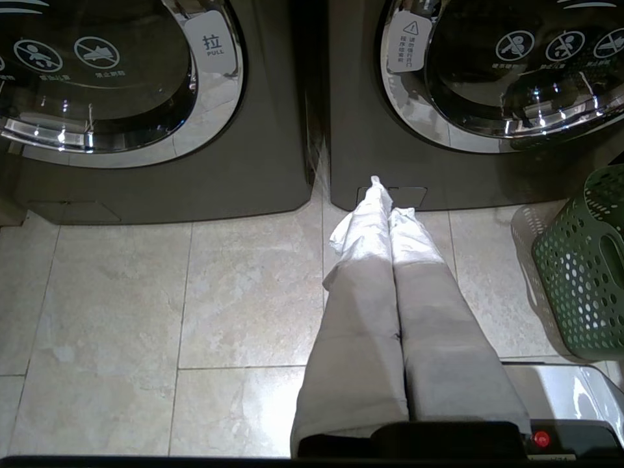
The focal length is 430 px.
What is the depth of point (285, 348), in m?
1.010
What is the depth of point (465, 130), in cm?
76.9
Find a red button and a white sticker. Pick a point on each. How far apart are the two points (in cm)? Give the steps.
Red button: at (539, 437), depth ~ 71.0 cm
White sticker: at (409, 28), depth ~ 57.1 cm
Offset across the image ~ 66.4 cm
Depth offset = 71.0 - 57.1 = 13.9 cm
Straight-line distance = sqrt(offset across the image**2 + depth offset**2) = sqrt(66.4**2 + 13.9**2) = 67.8 cm
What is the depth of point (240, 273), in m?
1.074
